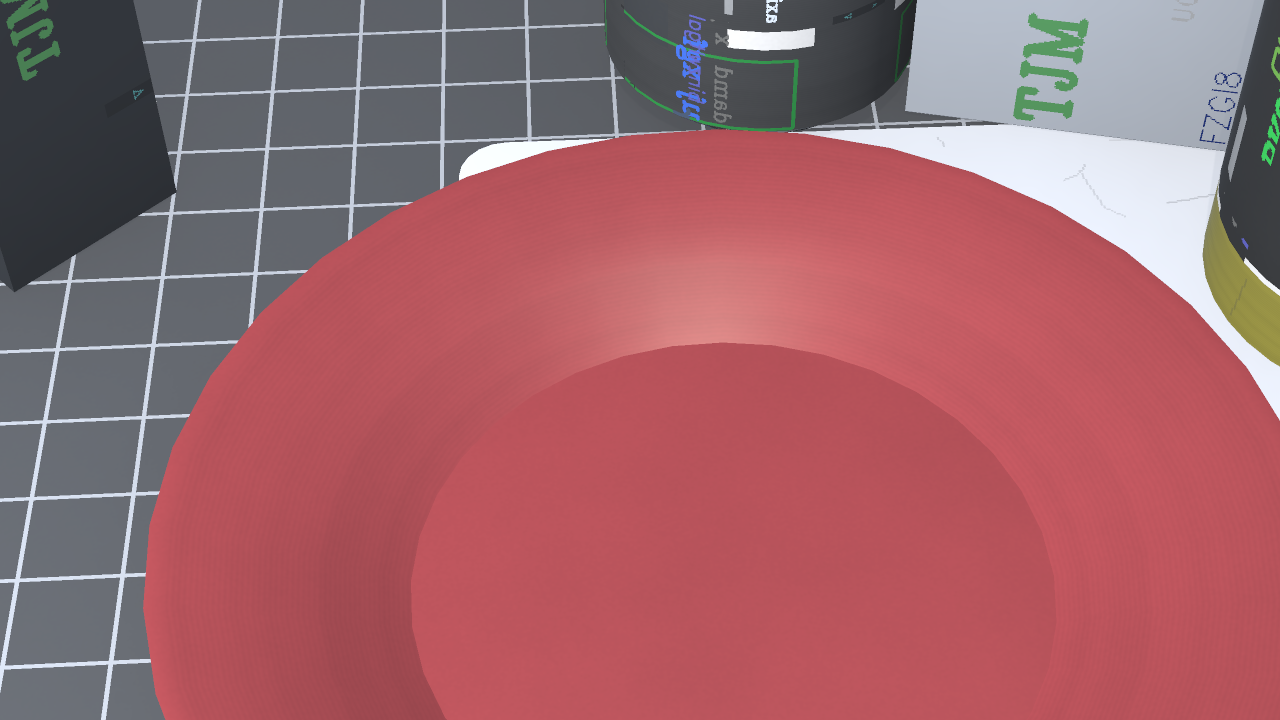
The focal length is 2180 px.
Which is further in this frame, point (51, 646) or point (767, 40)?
point (767, 40)

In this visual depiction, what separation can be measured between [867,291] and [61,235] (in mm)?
148

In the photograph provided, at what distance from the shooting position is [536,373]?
0.378 m

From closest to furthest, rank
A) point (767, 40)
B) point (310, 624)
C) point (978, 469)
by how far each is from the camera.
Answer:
point (310, 624) → point (978, 469) → point (767, 40)

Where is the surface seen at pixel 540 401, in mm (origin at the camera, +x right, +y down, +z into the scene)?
(-17, 7, 375)

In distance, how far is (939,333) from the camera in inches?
14.92

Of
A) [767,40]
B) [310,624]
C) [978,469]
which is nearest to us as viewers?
[310,624]

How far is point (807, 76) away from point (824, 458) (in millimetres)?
82

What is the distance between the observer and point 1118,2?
40.1 cm

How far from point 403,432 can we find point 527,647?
0.152ft

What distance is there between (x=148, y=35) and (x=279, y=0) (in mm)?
28

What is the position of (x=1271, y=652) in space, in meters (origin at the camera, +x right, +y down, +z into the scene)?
(0.094, 0.043, 0.324)

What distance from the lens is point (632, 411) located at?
374 millimetres

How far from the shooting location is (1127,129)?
1.386ft

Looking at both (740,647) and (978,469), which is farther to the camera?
(978,469)

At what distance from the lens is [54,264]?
0.403m

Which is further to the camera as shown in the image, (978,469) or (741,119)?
(741,119)

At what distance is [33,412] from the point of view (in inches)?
14.99

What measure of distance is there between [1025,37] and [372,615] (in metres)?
0.168

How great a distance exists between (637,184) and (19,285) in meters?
0.115

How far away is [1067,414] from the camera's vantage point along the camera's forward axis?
1.197 ft

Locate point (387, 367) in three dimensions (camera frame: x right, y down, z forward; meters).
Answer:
(-0.043, 0.001, 0.370)

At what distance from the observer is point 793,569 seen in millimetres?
351
